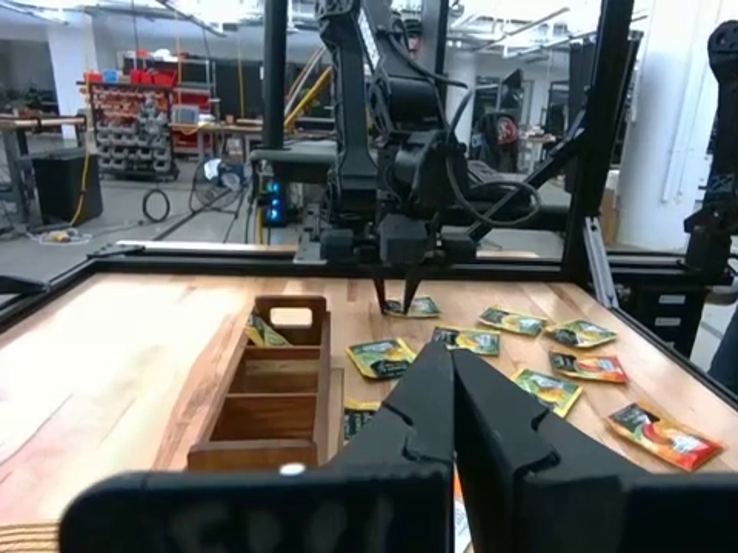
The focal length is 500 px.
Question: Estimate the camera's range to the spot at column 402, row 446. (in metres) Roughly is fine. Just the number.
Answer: 0.06

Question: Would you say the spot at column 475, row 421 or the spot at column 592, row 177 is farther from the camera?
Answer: spot at column 592, row 177

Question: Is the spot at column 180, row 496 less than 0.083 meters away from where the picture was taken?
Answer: yes

